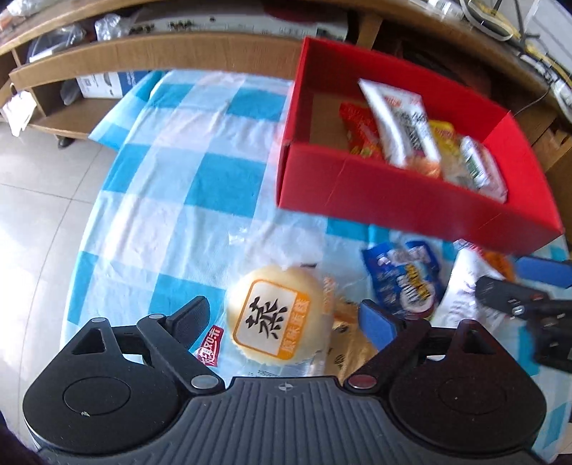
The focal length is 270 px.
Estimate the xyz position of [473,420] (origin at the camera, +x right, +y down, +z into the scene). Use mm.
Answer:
(43, 41, 39)

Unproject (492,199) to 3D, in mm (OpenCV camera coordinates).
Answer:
(150, -30, 150)

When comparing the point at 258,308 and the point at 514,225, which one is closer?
the point at 258,308

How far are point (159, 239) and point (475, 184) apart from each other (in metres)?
0.308

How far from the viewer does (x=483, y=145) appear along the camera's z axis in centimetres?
28.8

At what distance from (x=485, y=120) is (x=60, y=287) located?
0.786m

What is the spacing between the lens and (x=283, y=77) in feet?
0.932

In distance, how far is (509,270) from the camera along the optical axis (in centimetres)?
18.3

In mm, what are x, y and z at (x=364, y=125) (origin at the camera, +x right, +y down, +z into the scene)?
(74, -107, 225)

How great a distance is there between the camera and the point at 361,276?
19.0cm

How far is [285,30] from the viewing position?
0.263m

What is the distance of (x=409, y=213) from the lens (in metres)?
0.183

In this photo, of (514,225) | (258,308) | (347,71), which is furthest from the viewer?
(347,71)

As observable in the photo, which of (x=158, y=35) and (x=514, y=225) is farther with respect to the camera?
(x=158, y=35)

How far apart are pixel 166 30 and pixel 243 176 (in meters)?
0.281

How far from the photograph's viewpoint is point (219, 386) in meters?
0.060

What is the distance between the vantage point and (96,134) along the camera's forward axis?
32.1 centimetres

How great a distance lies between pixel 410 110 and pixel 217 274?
225mm

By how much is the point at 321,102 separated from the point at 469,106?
0.644 ft

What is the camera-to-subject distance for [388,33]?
278mm

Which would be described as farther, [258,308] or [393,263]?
[393,263]

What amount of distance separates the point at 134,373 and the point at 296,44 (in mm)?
319

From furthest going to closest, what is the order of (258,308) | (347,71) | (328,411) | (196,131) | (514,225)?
(347,71), (196,131), (514,225), (258,308), (328,411)
